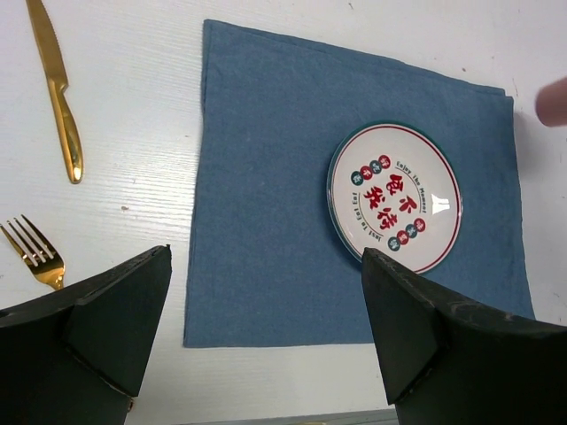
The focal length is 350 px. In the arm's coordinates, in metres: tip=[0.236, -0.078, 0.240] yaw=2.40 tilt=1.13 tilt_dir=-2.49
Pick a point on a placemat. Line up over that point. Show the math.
Placemat: pixel (275, 278)
Spot straight below the gripper: (196, 274)
Gap right in the picture ≈ 0.086 m
Gap up in the picture ≈ -0.003 m
Picture right, in the arm's axes = (cos(yaw), sin(yaw)) = (cos(2.40), sin(2.40)) = (-0.737, 0.675)
Picture up, in the arm's axes = (-sin(yaw), cos(yaw)) = (-0.675, -0.737)
Move = gap right × picture right + gap up × picture up = 0.086 × (-0.737, 0.675) + (-0.003) × (-0.675, -0.737) = (-0.061, 0.060) m
Target = tip + move = (0.236, -0.078) + (-0.061, 0.060) = (0.175, -0.018) m
Length of the move = √((-0.061)² + 0.060²) = 0.086 m
Lined up before the move (within 0.02 m)? 0.086 ≥ 0.02, so no
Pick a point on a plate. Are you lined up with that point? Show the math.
Plate: pixel (392, 188)
Spot straight below the gripper: (196, 274)
Gap right in the picture ≈ 0.243 m
Gap up in the picture ≈ 0.114 m
Picture right, in the arm's axes = (cos(yaw), sin(yaw)) = (cos(2.40), sin(2.40)) = (-0.737, 0.675)
Picture up, in the arm's axes = (-sin(yaw), cos(yaw)) = (-0.675, -0.737)
Move = gap right × picture right + gap up × picture up = 0.243 × (-0.737, 0.675) + 0.114 × (-0.675, -0.737) = (-0.256, 0.080) m
Target = tip + move = (0.236, -0.078) + (-0.256, 0.080) = (-0.020, 0.002) m
Length of the move = √((-0.256)² + 0.080²) = 0.268 m
Lined up (within 0.02 m)? 0.268 ≥ 0.02, so no
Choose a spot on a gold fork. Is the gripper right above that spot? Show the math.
Gold fork: pixel (46, 265)
Spot straight below the gripper: (196, 274)
Gap right in the picture ≈ -0.137 m
Gap up in the picture ≈ 0.006 m
Picture right, in the arm's axes = (cos(yaw), sin(yaw)) = (cos(2.40), sin(2.40)) = (-0.737, 0.675)
Picture up, in the arm's axes = (-sin(yaw), cos(yaw)) = (-0.675, -0.737)
Move = gap right × picture right + gap up × picture up = -0.137 × (-0.737, 0.675) + 0.006 × (-0.675, -0.737) = (0.097, -0.097) m
Target = tip + move = (0.236, -0.078) + (0.097, -0.097) = (0.333, -0.175) m
Length of the move = √(0.097² + (-0.097)²) = 0.137 m
Lined up (within 0.02 m)? 0.137 ≥ 0.02, so no
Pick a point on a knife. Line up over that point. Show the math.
Knife: pixel (50, 52)
Spot straight below the gripper: (196, 274)
Gap right in the picture ≈ -0.158 m
Gap up in the picture ≈ 0.219 m
Picture right, in the arm's axes = (cos(yaw), sin(yaw)) = (cos(2.40), sin(2.40)) = (-0.737, 0.675)
Picture up, in the arm's axes = (-sin(yaw), cos(yaw)) = (-0.675, -0.737)
Move = gap right × picture right + gap up × picture up = -0.158 × (-0.737, 0.675) + 0.219 × (-0.675, -0.737) = (-0.031, -0.268) m
Target = tip + move = (0.236, -0.078) + (-0.031, -0.268) = (0.205, -0.346) m
Length of the move = √((-0.031)² + (-0.268)²) = 0.270 m
Lined up before the move (within 0.02 m)? 0.270 ≥ 0.02, so no
